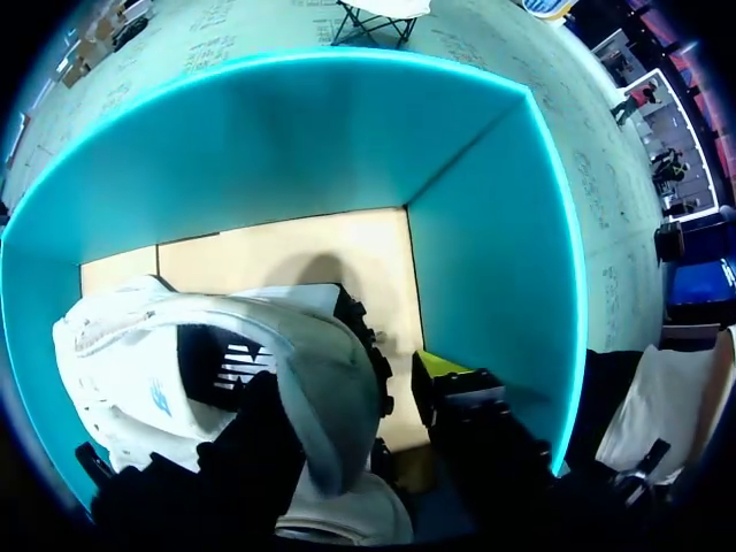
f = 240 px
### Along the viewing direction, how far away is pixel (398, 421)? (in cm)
Around 17.3 centimetres.

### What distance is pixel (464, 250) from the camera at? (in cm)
The camera is 11.8 centimetres from pixel (464, 250).

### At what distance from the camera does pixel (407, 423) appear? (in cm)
Estimated at 17.5 centimetres.

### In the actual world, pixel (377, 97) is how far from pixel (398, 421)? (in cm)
Close to 21.5 centimetres.

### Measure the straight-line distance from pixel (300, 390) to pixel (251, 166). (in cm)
Close to 8.7 centimetres.

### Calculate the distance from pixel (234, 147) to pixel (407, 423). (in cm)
Around 22.1 centimetres.

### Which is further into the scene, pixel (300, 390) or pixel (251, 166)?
Pixel (251, 166) is further away.

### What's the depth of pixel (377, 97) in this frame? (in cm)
Roughly 6.2 centimetres.

